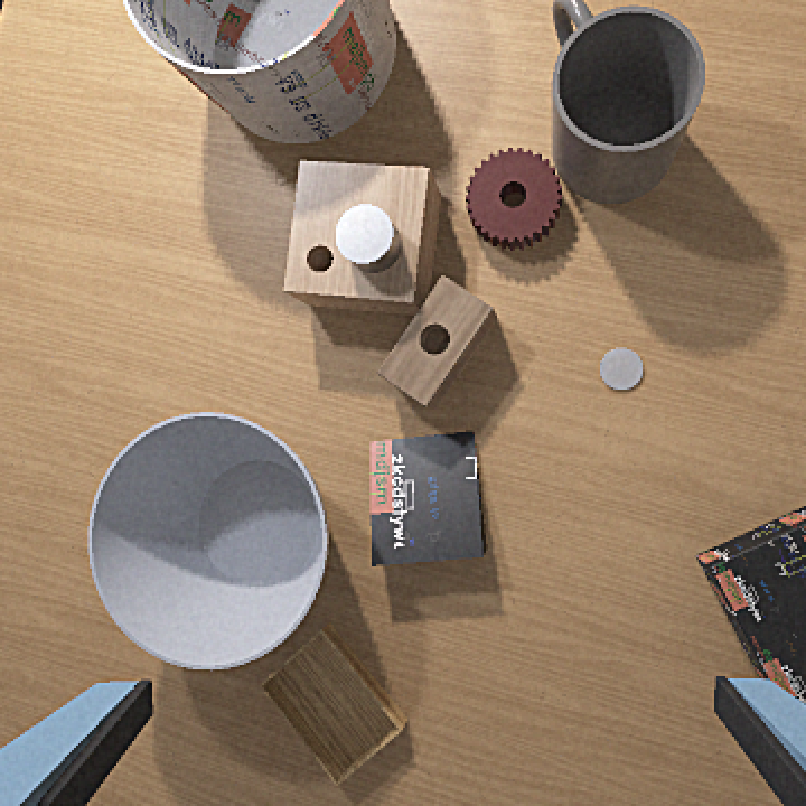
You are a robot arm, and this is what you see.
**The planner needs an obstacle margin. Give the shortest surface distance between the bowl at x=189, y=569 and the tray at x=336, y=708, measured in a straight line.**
Roughly 0.028 m.

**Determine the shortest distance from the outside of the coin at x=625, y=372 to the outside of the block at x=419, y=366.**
Roughly 0.068 m.

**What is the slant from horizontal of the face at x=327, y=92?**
Roughly 87°.

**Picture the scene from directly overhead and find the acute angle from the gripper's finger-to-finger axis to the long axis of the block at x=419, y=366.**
Roughly 55°.

